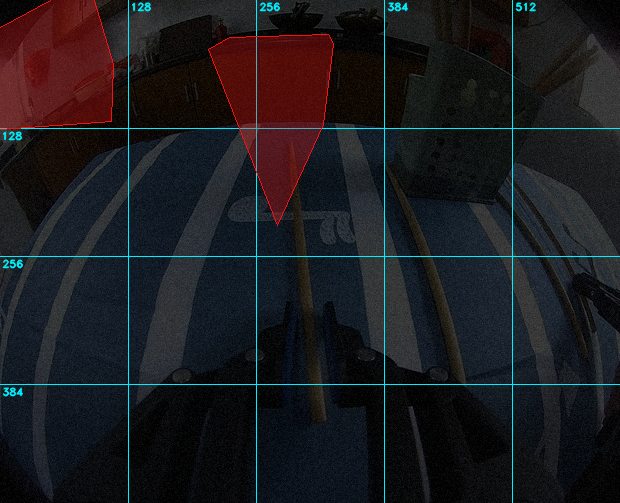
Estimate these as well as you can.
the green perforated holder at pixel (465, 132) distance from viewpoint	5.9 inches
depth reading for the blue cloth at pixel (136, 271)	5.7 inches
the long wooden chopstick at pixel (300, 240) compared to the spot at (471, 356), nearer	the spot at (471, 356)
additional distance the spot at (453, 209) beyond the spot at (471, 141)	1.7 inches
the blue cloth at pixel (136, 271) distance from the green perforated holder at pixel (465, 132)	11.2 inches
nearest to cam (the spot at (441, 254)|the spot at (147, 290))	the spot at (147, 290)
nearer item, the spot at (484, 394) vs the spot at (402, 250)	the spot at (484, 394)
